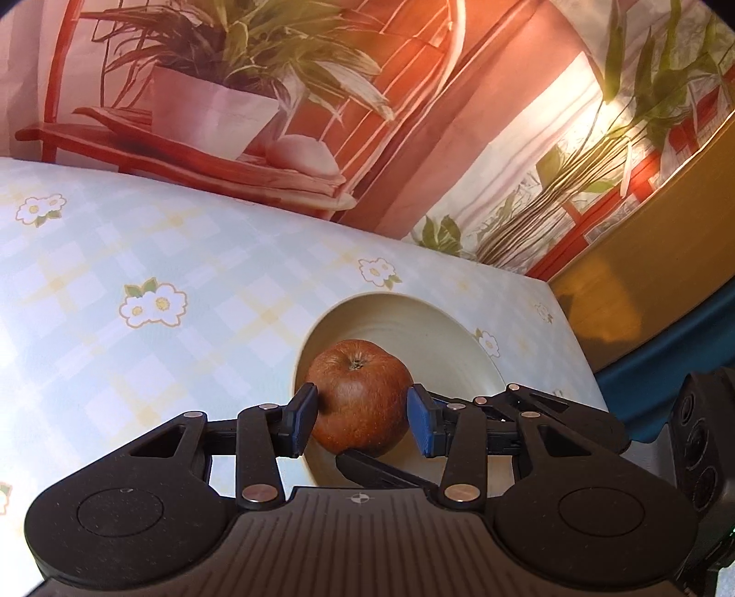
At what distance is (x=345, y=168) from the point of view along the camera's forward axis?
1.257 ft

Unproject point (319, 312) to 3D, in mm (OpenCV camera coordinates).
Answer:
(-31, 2, 259)

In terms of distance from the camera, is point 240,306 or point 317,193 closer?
point 240,306

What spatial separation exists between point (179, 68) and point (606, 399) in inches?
41.22

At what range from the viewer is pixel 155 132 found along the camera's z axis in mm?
285

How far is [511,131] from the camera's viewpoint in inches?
14.49

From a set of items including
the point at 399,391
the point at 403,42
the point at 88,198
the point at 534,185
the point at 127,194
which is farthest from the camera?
the point at 534,185

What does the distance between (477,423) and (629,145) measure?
0.568 metres

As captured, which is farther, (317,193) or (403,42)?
(317,193)

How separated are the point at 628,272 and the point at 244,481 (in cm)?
80.9

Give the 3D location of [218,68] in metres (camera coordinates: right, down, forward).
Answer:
(-0.134, -0.228, 0.246)

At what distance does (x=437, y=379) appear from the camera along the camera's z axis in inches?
10.75

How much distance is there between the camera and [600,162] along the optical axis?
16.06 inches

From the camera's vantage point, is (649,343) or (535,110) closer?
(535,110)

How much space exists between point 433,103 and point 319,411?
0.336m

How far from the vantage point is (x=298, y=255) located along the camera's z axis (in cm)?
28.3

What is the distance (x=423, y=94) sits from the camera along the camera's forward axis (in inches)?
12.21

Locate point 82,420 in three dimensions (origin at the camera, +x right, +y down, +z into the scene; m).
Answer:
(-0.149, 0.060, 0.132)

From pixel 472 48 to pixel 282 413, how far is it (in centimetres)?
36.7

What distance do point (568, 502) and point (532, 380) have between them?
0.349 metres

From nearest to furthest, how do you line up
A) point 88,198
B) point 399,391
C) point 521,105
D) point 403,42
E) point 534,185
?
point 399,391
point 88,198
point 403,42
point 521,105
point 534,185

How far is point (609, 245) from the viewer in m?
0.575

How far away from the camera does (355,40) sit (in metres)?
0.247
